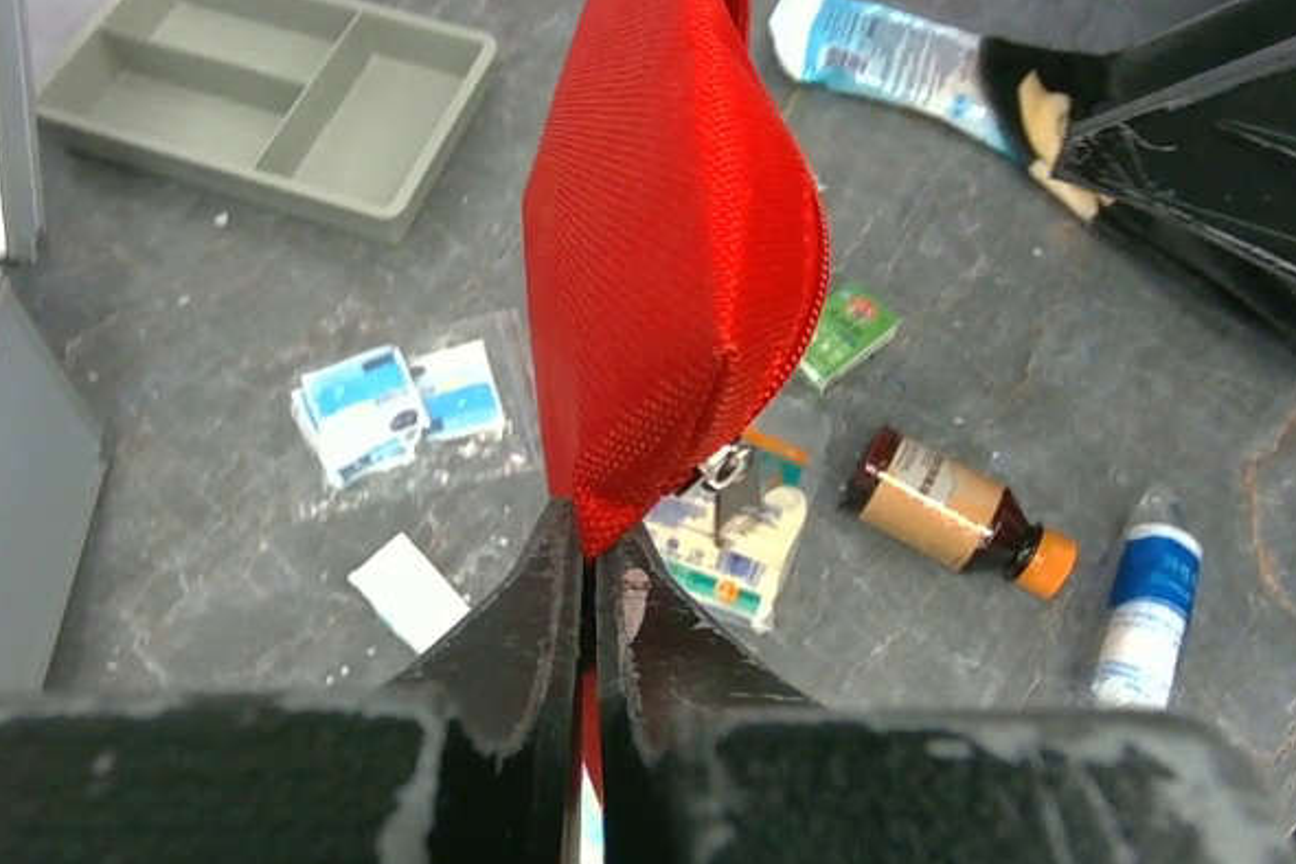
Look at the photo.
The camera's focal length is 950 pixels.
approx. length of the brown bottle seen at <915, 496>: 3.9 in
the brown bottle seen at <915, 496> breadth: 1.7 in
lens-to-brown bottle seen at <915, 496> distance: 16.2 in
